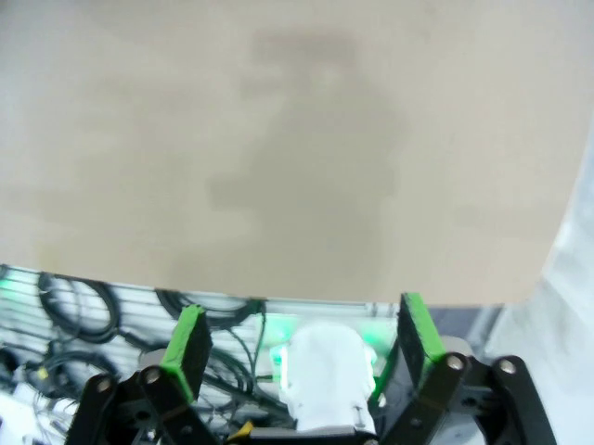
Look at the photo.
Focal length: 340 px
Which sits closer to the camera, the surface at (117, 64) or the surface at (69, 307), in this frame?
surface at (117, 64)
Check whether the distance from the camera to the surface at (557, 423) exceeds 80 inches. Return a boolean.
False
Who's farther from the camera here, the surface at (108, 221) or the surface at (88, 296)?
surface at (88, 296)
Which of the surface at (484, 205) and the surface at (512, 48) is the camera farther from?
surface at (484, 205)
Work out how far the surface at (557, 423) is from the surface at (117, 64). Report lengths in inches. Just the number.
68.5
